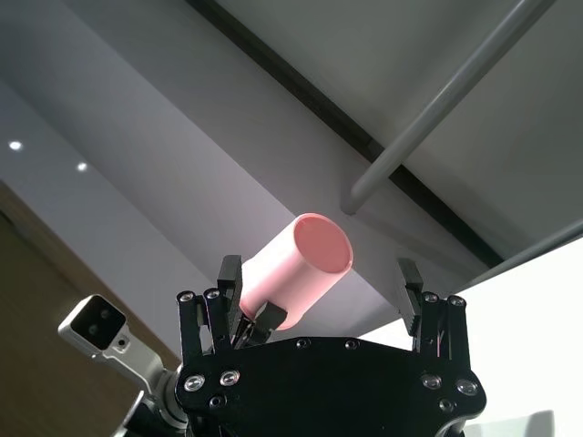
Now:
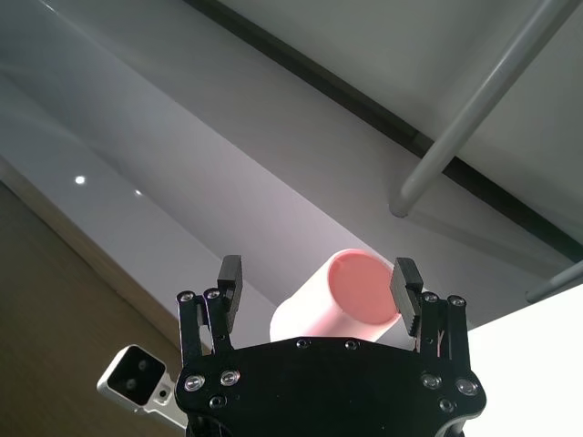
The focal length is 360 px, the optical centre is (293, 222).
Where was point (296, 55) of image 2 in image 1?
[266, 50]
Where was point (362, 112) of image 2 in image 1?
[323, 114]
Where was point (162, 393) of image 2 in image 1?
[121, 342]
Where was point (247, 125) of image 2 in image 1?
[212, 110]
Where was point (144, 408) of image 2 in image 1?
[103, 353]
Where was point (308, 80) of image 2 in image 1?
[275, 76]
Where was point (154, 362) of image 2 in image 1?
[115, 313]
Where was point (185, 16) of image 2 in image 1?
out of view
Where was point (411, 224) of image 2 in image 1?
[358, 222]
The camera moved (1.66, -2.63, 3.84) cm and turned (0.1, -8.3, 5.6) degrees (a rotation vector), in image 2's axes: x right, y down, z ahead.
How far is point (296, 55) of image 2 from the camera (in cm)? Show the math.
In image 1: (266, 50)
Lens distortion: small
Without the rotation = (266, 50) rotated by (-0.1, 8.3, -5.6) degrees = (302, 52)
Parallax in x = 302 - 296 = 6 px, too small to triangulate
Estimated depth ~ 110.8 cm
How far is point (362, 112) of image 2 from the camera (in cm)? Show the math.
In image 1: (323, 114)
Lens distortion: small
Without the rotation = (323, 114) rotated by (-0.1, 8.3, -5.6) degrees = (365, 107)
Parallax in y = 107 - 112 = -5 px, too small to triangulate
Estimated depth ~ 105.7 cm
